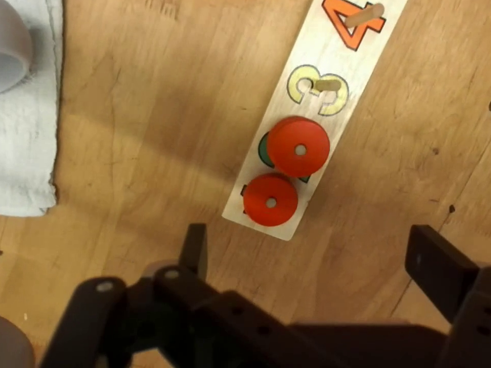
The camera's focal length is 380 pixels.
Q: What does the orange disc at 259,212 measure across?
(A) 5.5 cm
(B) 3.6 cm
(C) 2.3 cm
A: B
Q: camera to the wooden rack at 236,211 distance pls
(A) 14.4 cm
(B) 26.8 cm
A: B
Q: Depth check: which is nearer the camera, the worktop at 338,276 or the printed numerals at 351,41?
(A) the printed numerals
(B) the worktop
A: A
